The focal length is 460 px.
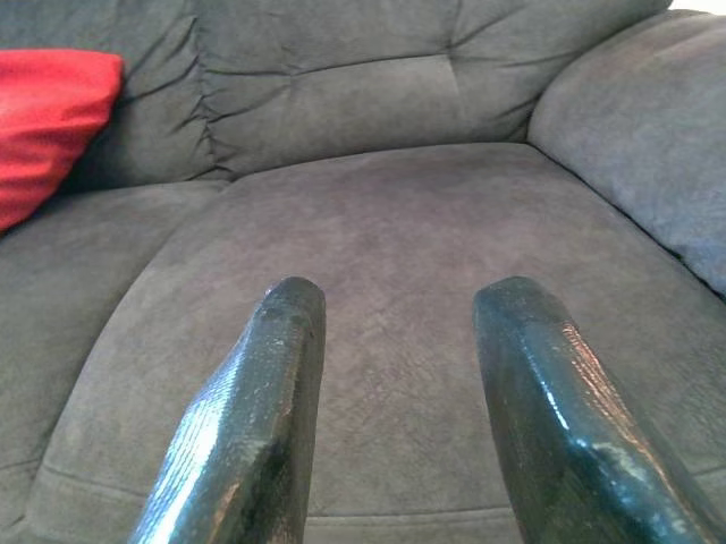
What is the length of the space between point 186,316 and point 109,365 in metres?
0.067

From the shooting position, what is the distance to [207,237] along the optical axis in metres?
0.468

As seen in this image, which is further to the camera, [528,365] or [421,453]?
[421,453]

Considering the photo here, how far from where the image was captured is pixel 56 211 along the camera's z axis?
58.5cm

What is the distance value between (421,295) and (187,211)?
379mm

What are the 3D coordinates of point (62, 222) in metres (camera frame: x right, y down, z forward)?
(-0.366, -0.053, 0.551)

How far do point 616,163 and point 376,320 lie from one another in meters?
0.289

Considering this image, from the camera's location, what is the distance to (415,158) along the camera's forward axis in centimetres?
57.9

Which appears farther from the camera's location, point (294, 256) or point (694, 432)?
point (294, 256)

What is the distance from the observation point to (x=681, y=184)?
35.6 cm

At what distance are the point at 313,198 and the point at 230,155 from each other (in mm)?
287

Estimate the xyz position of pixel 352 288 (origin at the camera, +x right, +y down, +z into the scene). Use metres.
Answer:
(-0.011, 0.016, 0.354)

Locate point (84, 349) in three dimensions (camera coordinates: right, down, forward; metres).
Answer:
(-0.238, 0.070, 0.385)

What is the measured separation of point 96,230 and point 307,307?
542 mm

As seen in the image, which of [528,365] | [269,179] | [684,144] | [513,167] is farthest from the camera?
[269,179]

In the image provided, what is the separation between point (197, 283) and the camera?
15.84 inches

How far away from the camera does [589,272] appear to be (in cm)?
33.3

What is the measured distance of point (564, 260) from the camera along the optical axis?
34.6 centimetres

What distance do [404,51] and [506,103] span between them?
6.29 inches

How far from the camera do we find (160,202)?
0.609 meters

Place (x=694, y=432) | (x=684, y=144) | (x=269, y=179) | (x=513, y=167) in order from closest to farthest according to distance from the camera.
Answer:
(x=694, y=432) < (x=684, y=144) < (x=513, y=167) < (x=269, y=179)

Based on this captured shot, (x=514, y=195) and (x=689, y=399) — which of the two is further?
(x=514, y=195)

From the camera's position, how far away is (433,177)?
0.495m
